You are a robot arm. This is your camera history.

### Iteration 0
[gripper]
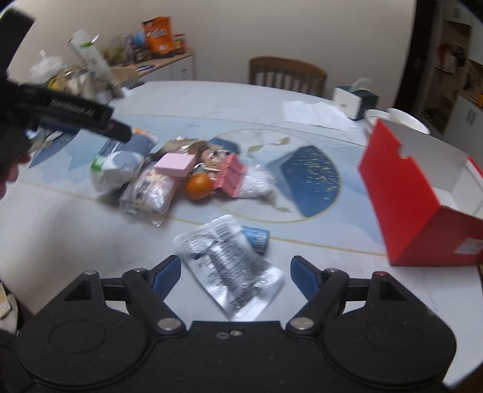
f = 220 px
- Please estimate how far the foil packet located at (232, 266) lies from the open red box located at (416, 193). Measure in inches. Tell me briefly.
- Estimated: 8.5 inches.

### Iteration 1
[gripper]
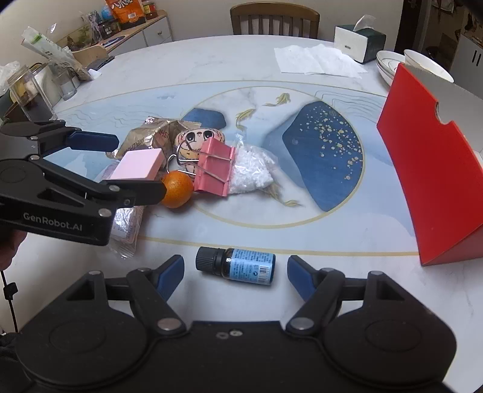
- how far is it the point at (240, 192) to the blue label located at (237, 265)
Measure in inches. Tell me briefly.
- 3.3 inches
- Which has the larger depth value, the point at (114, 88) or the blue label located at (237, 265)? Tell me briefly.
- The point at (114, 88).

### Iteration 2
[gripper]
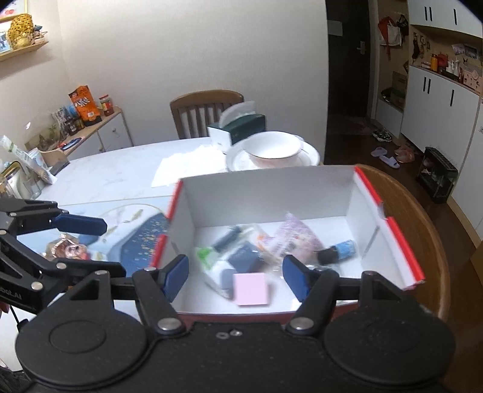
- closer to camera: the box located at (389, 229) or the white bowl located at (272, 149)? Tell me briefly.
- The box, I think.
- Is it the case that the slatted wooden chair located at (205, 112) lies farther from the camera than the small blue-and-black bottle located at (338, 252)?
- Yes.
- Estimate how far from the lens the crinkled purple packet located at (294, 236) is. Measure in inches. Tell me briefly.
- Looks like 11.5 inches.
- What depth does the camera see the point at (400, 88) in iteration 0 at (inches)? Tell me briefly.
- 80.6 inches from the camera.
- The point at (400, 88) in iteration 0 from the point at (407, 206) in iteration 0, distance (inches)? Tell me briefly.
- Straight line: 121.7 inches.
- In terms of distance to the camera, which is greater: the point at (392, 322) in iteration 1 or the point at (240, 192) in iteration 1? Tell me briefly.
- The point at (240, 192) in iteration 1 is the more distant one.
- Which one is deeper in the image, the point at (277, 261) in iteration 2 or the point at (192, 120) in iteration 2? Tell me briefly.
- the point at (192, 120) in iteration 2
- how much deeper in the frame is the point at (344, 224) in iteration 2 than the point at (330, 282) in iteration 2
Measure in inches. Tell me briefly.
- Something like 11.1 inches.
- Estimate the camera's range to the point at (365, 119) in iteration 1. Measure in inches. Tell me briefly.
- The camera is 10.8 inches from the point at (365, 119) in iteration 1.
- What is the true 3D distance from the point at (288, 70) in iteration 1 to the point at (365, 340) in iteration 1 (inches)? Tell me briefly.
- Somewhere around 16.8 inches.
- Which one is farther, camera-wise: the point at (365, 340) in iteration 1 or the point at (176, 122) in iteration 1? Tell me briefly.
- The point at (176, 122) in iteration 1 is the more distant one.
